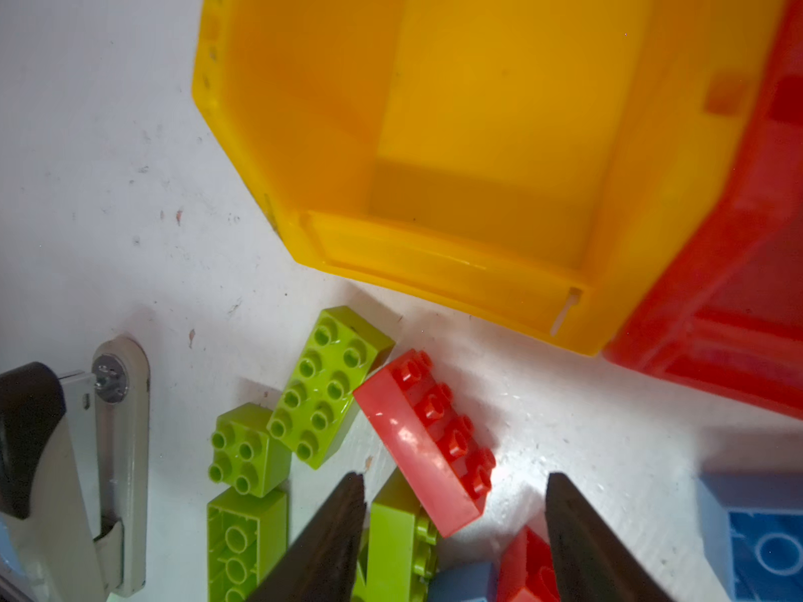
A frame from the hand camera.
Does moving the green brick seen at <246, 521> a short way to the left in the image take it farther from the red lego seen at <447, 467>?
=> yes
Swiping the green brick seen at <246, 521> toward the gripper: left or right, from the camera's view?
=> right
